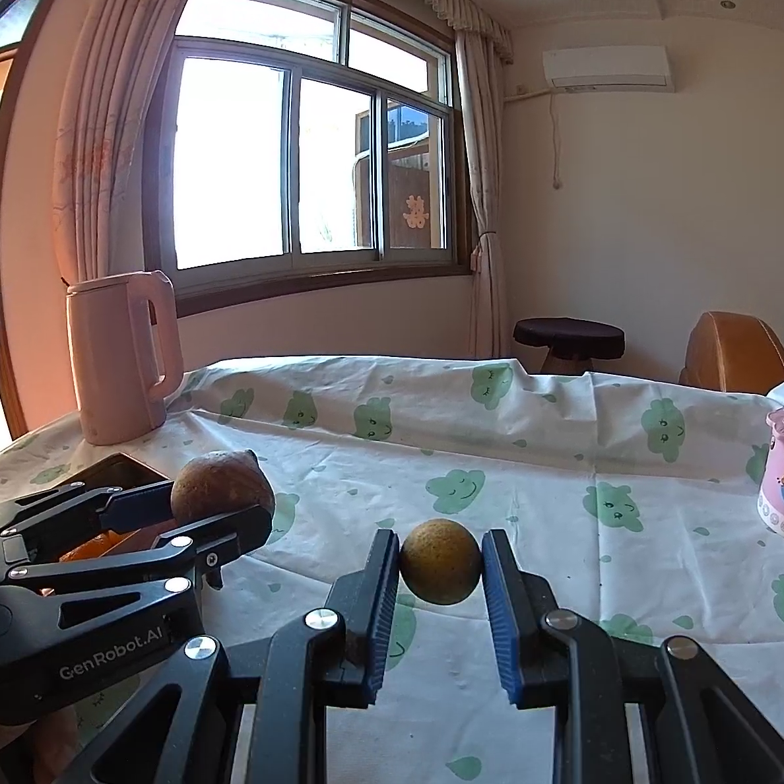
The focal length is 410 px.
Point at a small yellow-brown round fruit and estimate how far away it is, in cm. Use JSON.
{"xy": [440, 561], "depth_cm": 11.1}
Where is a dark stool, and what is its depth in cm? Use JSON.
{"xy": [576, 340], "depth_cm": 185.6}
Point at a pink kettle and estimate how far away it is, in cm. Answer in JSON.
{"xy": [121, 383], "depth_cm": 39.7}
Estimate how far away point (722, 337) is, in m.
1.027
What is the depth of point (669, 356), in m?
2.054
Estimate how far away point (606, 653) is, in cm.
6.4
